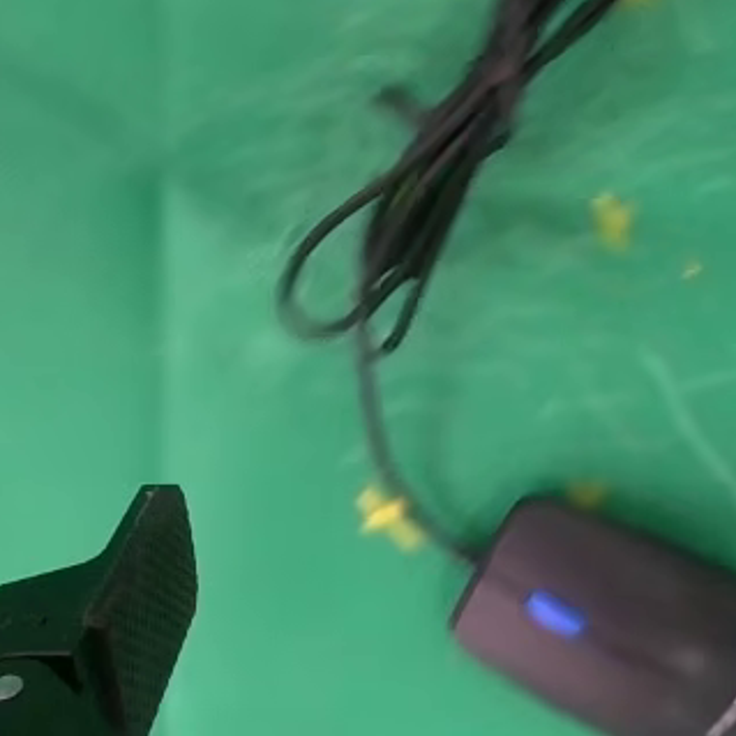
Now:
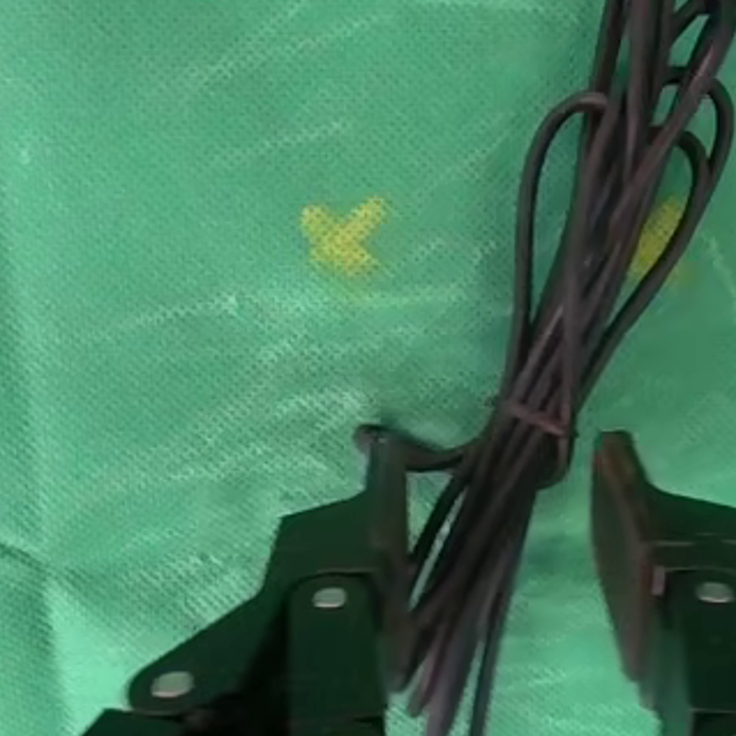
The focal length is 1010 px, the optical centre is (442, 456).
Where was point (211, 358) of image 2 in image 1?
[309, 17]
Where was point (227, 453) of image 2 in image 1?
[312, 94]
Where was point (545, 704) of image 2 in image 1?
[523, 330]
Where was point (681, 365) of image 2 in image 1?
[651, 75]
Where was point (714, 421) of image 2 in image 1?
[670, 122]
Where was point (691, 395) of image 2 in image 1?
[655, 99]
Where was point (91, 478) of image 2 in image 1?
[209, 99]
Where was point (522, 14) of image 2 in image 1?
out of view
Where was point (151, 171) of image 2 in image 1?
out of view
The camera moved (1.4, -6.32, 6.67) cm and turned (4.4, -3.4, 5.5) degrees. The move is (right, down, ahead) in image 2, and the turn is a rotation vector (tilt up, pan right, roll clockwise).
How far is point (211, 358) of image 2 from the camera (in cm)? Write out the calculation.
Same point in image 1: (309, 17)
Lens distortion: small
Corrected for the turn = (309, 17) rotated by (-4.4, 3.4, -5.5) degrees = (336, 120)
Shift in y = 120 - 358 = -238 px
Pixels from centre = 120 - 456 = -336 px
Depth = (focal length * move down - pixels from centre * move ahead) / shift = (1010 * (-6.32) - (-336) * 6.67) / (-238) = (-6383.2 - (-2241.12)) / (-238) = -4142.08 / (-238) = 17.4 cm
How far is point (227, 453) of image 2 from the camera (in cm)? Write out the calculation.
Same point in image 1: (312, 94)
Lens distortion: small
Corrected for the turn = (312, 94) rotated by (-4.4, 3.4, -5.5) degrees = (345, 192)
Shift in y = 192 - 453 = -261 px
Pixels from centre = 192 - 456 = -264 px
Depth = (focal length * move down - pixels from centre * move ahead) / shift = (1010 * (-6.32) - (-264) * 6.67) / (-261) = (-6383.2 - (-1760.88)) / (-261) = -4622.32 / (-261) = 17.7 cm
